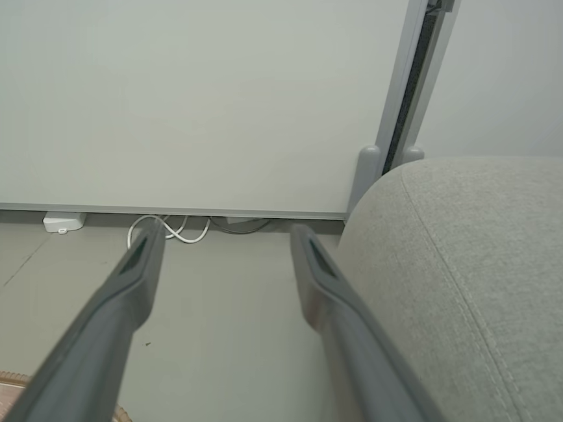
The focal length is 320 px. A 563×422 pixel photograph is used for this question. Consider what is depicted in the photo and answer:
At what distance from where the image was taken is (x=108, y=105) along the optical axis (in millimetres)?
569

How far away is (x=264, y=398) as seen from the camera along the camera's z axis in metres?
0.472

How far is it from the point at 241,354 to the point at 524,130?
2.138 feet

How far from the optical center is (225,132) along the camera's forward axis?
61.6 cm

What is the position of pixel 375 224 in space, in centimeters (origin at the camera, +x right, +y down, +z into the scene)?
(9.4, 1.5, 34.6)

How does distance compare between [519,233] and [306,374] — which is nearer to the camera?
[519,233]

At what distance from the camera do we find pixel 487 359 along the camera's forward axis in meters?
0.190

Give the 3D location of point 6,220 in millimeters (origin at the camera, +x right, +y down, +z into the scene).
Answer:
(-744, 25, 748)

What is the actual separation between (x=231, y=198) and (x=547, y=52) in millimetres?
604

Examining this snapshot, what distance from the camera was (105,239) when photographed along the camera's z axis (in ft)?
2.367

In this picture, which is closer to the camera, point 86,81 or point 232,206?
point 86,81

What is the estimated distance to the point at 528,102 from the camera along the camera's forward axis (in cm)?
61.0

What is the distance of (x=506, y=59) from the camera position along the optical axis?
566mm

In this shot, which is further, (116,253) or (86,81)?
(116,253)

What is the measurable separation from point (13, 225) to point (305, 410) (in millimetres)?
830

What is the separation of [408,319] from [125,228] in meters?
0.712

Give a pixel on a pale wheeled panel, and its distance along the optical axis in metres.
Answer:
(142, 96), 0.563 metres

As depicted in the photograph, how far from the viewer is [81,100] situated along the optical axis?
0.559 metres
